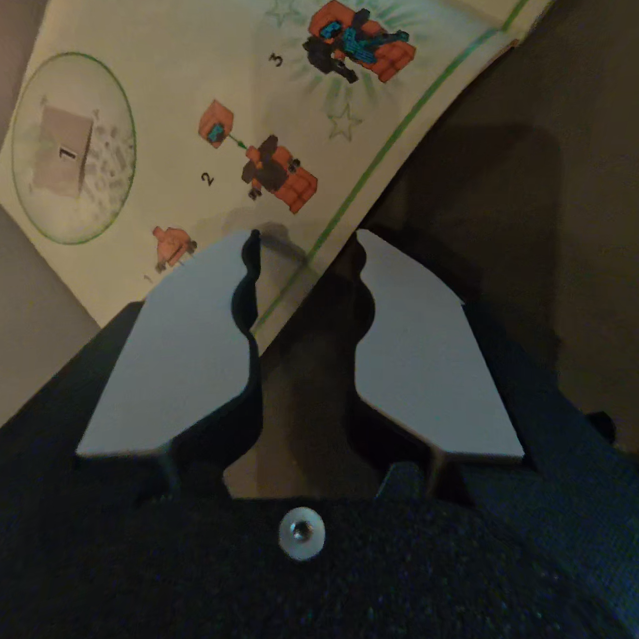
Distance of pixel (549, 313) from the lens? 13.0 cm
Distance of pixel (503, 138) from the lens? 13.0 cm
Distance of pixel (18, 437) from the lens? 6.5 cm
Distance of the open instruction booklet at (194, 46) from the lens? 13.7 cm
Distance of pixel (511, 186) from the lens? 13.0 cm
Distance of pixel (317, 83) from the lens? 12.5 cm
